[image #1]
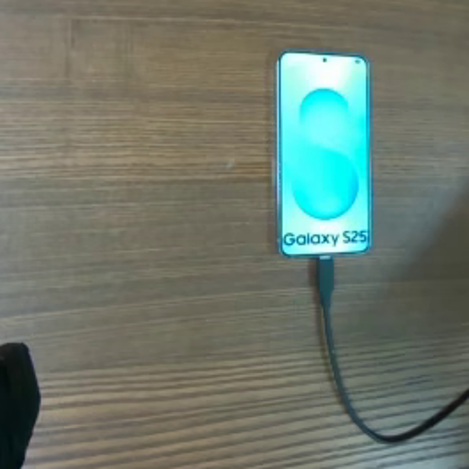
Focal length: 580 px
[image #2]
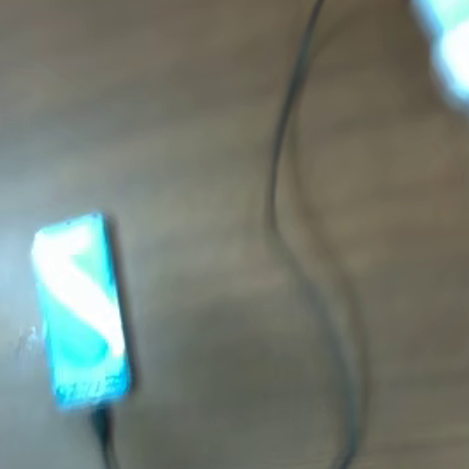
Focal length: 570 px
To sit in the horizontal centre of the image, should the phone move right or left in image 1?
Left.

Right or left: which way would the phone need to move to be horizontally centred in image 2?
Right.

